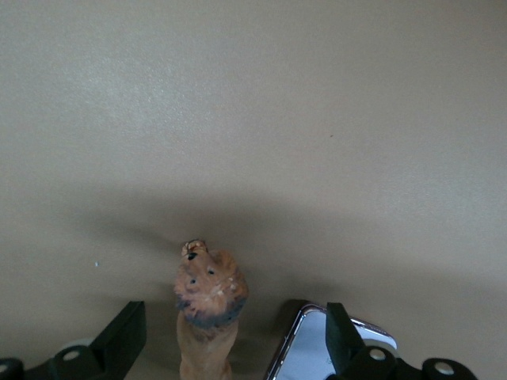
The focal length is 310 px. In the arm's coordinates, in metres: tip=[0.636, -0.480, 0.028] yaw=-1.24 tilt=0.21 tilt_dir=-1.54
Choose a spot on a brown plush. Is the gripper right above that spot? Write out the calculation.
Brown plush: pixel (210, 288)
Spot straight below the gripper: (236, 309)
Offset right in the image ≈ -0.014 m
Offset up in the image ≈ 0.024 m
Image right, in the arm's axes = (cos(yaw), sin(yaw)) = (cos(-1.24), sin(-1.24)) = (0.325, -0.946)
Image up, in the arm's axes = (-sin(yaw), cos(yaw)) = (0.946, 0.325)
Move = offset right · image right + offset up · image up = -0.014 · (0.325, -0.946) + 0.024 · (0.946, 0.325) = (0.018, 0.021) m
Target = tip + move = (0.636, -0.480) + (0.018, 0.021) = (0.654, -0.459) m
Distance to move = √(0.018² + 0.021²) = 0.028 m
Lined up (within 0.02 m)? 0.028 ≥ 0.02, so no
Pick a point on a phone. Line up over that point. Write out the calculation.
Phone: pixel (302, 358)
Spot straight below the gripper: (236, 309)
Offset right in the image ≈ 0.048 m
Offset up in the image ≈ -0.058 m
Image right, in the arm's axes = (cos(yaw), sin(yaw)) = (cos(-1.24), sin(-1.24)) = (0.325, -0.946)
Image up, in the arm's axes = (-sin(yaw), cos(yaw)) = (0.946, 0.325)
Move = offset right · image right + offset up · image up = 0.048 · (0.325, -0.946) + (-0.058) · (0.946, 0.325) = (-0.039, -0.064) m
Target = tip + move = (0.636, -0.480) + (-0.039, -0.064) = (0.597, -0.544) m
Distance to move = √((-0.039)² + (-0.064)²) = 0.075 m
Lined up already (within 0.02 m)? 0.075 ≥ 0.02, so no
